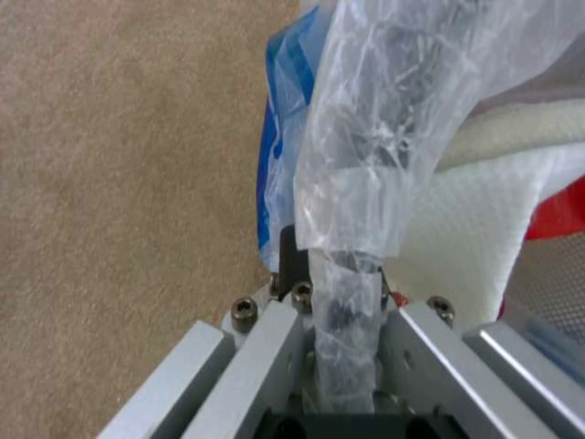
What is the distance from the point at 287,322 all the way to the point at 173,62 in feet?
1.428

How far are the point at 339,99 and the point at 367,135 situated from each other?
1.3cm

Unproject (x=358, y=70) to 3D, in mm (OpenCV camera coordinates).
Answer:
(21, -36, 95)

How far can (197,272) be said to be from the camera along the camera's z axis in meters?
0.383

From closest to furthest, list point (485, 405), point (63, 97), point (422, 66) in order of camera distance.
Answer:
1. point (485, 405)
2. point (422, 66)
3. point (63, 97)

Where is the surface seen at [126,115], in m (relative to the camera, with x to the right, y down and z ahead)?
(-0.225, -0.108, 0.403)

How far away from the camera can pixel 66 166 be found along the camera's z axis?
0.373 m

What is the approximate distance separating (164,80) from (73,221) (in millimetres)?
186

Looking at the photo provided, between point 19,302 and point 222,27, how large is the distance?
38.0cm

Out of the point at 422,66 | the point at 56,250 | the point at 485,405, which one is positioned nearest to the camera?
the point at 485,405

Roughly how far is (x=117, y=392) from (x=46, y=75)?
0.322 meters

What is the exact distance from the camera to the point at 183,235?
15.27 inches

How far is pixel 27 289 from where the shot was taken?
33.8 cm

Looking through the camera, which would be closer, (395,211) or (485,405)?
(485,405)

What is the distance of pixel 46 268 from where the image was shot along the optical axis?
1.136ft

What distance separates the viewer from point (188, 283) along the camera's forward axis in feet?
1.239

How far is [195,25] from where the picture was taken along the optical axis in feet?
1.491

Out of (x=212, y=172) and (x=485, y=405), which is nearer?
(x=485, y=405)

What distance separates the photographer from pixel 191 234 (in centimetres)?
39.0

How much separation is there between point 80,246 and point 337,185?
1.244 ft

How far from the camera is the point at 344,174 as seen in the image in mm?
95

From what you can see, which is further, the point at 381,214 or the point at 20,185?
the point at 20,185

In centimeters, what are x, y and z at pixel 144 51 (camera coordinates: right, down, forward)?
(-21.3, -18.4, 42.7)
